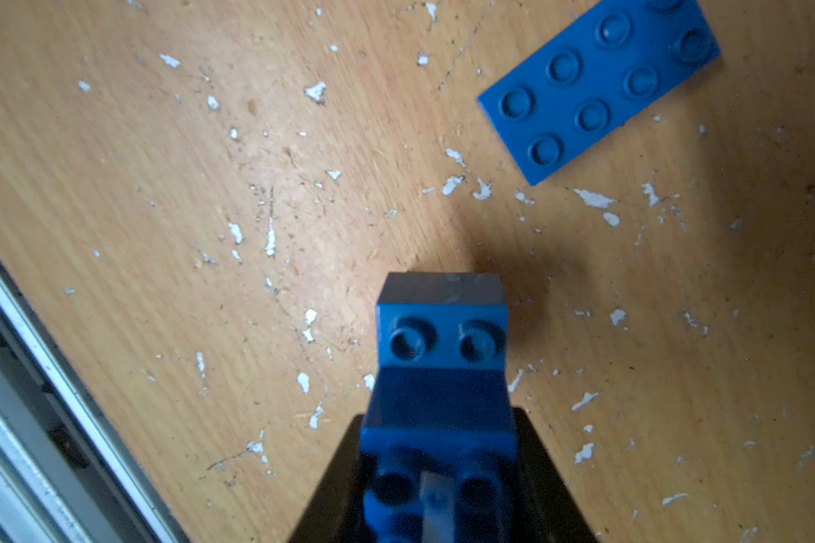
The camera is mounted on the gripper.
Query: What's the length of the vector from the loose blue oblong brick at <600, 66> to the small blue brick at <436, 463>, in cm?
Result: ~9.9 cm
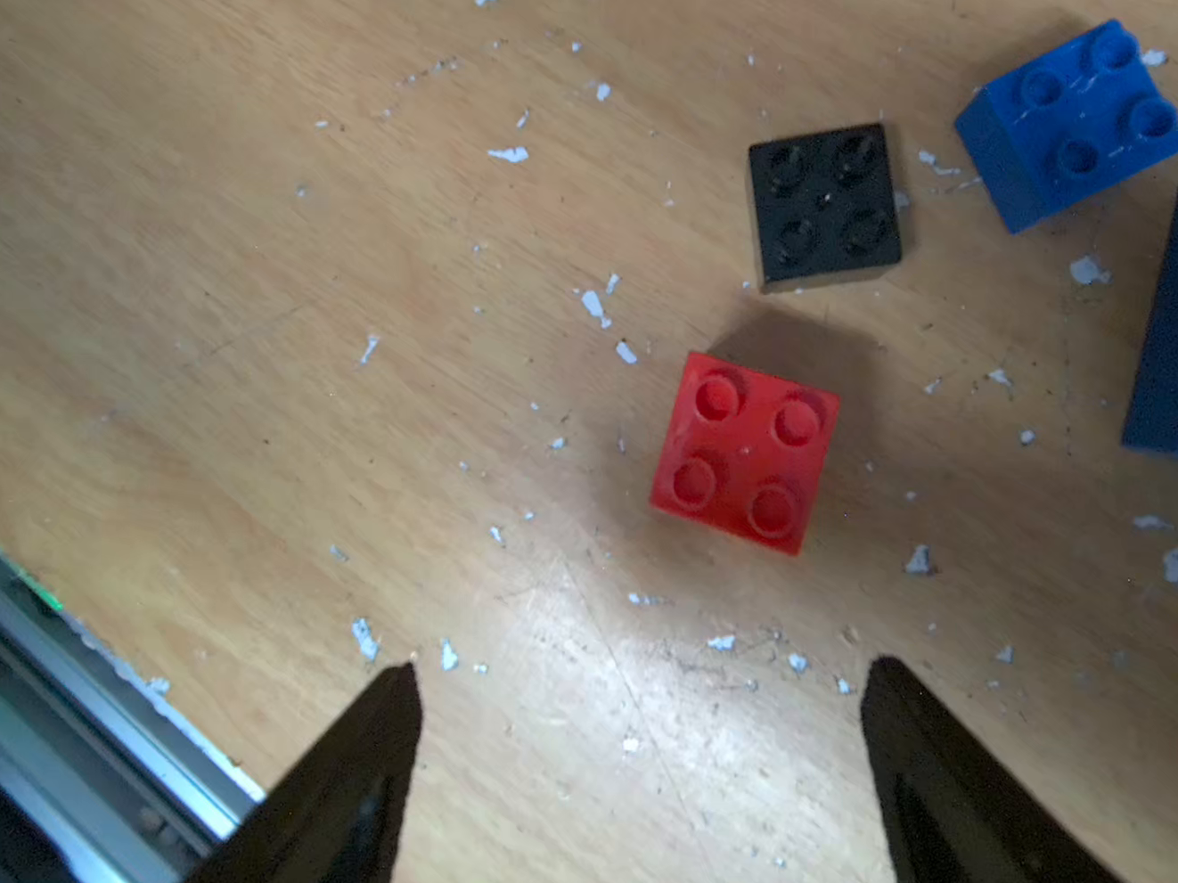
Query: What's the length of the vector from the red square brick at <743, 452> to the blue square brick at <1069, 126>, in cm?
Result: ~10.1 cm
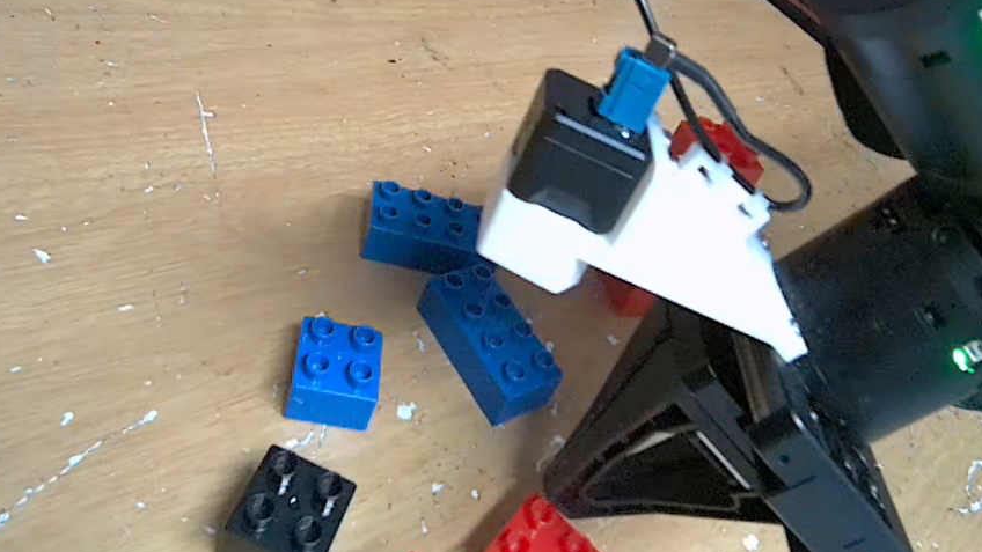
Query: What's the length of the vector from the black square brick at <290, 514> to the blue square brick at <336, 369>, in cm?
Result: ~5.6 cm
